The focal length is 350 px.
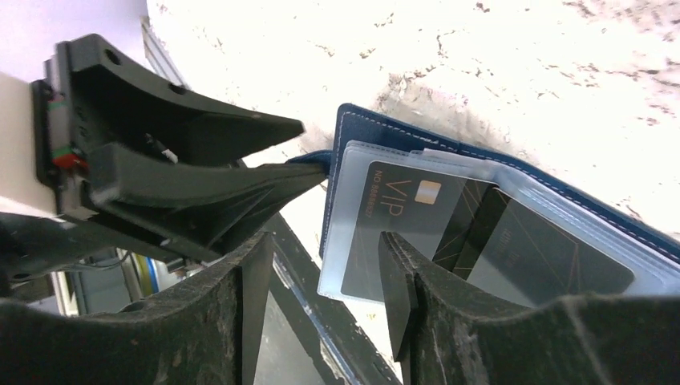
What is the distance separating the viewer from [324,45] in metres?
0.216

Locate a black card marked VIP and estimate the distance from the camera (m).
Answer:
(401, 216), 0.154 m

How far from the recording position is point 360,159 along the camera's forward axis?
0.462 ft

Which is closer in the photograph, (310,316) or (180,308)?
(180,308)

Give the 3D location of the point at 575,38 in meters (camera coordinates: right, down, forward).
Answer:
(0.077, -0.051, 0.113)

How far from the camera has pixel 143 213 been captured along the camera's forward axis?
139 millimetres

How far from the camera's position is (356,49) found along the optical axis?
195 mm

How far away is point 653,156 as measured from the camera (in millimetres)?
105

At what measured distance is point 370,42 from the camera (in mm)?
185

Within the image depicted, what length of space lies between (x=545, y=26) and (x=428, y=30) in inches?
2.02

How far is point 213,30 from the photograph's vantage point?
0.350 meters

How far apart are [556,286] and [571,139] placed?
0.053 m

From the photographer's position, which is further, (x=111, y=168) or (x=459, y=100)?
(x=459, y=100)

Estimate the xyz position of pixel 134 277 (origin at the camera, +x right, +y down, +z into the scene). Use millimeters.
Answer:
(-1203, 475, 1991)

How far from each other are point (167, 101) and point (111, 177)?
61mm

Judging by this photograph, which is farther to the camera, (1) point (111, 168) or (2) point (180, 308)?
(1) point (111, 168)

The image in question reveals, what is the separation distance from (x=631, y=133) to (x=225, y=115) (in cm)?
17.6

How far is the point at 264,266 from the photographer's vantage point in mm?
120
